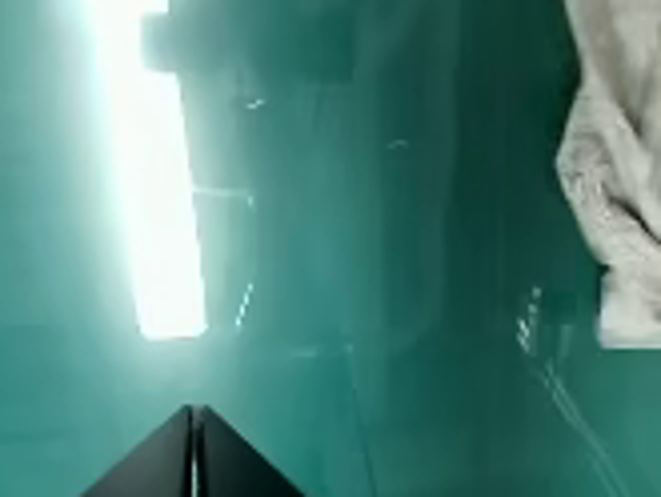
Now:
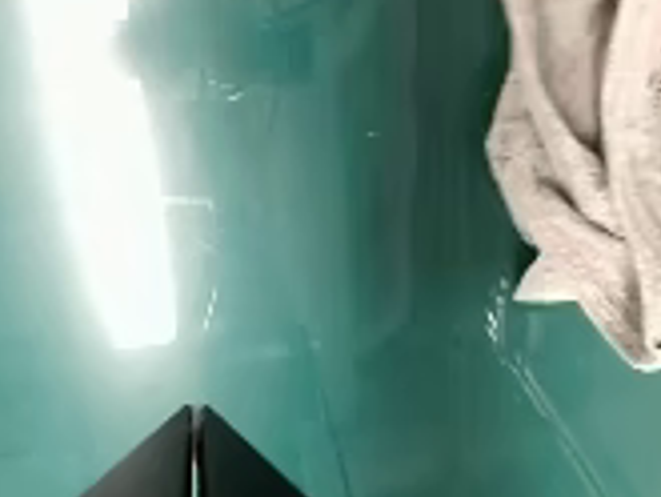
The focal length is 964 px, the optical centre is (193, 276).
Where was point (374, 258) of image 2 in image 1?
[408, 262]
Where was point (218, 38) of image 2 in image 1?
[258, 35]
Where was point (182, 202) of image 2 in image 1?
[221, 195]
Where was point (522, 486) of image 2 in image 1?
[548, 496]
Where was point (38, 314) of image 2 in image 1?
[67, 305]
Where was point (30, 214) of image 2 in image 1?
[63, 205]
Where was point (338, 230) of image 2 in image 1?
[372, 232]
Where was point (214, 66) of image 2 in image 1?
[253, 63]
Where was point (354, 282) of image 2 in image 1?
[386, 285]
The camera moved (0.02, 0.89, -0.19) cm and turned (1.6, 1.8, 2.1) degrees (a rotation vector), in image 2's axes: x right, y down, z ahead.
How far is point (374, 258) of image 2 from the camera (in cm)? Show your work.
In image 1: (408, 262)
Lens distortion: small
With the camera's turn undone = (408, 262) rotated by (-1.6, -1.8, -2.1) degrees = (376, 282)
Shift in y = 282 - 258 = 24 px
Pixels from centre = 282 - 276 = 6 px
Depth = (focal length · move down - pixels from centre · move ahead) / shift = (964 · 0.89 - 6 · (-0.19)) / 24 = (857.96 - (-1.14)) / 24 = 859.1 / 24 = 35.8 cm
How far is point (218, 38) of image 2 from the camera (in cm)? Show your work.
In image 1: (258, 35)
Lens distortion: small
With the camera's turn undone = (258, 35) rotated by (-1.6, -1.8, -2.1) degrees = (219, 62)
Shift in y = 62 - 38 = 24 px
Pixels from centre = 62 - 276 = -214 px
Depth = (focal length · move down - pixels from centre · move ahead) / shift = (964 · 0.89 - (-214) · (-0.19)) / 24 = (857.96 - 40.66) / 24 = 817.3 / 24 = 34.1 cm
